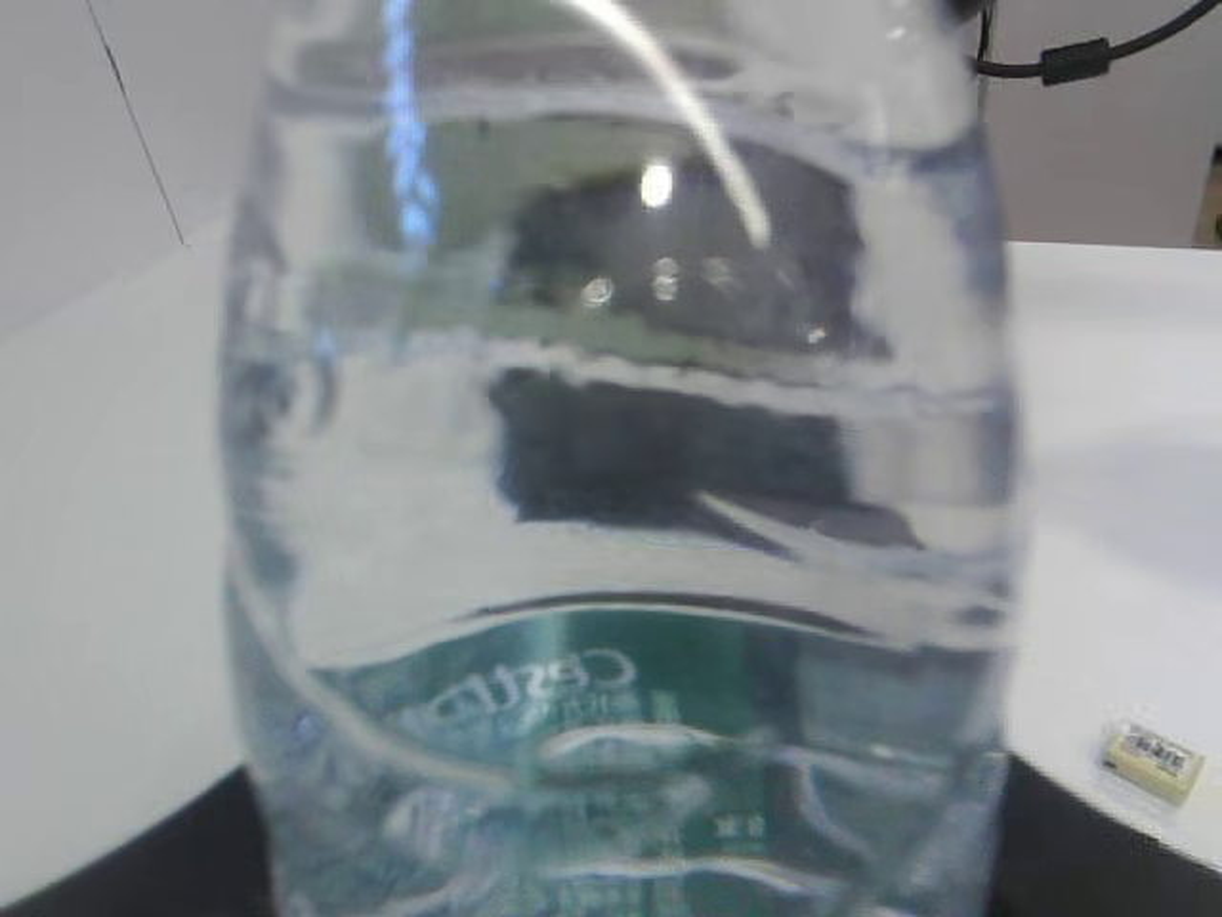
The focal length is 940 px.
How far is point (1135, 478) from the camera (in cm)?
55.1
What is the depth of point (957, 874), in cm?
6.9
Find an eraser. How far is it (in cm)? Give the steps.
Pixel: (1150, 759)
Endpoints: (1139, 786), (1162, 739)
Apparent size = √((1162 - 1139)² + (786 - 739)²) = 52 px
Actual size ≈ 2.2 cm
Depth = focal length · actual size / apparent size = 940 · 2.2 / 52 = 39.8 cm
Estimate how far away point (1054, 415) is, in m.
0.61
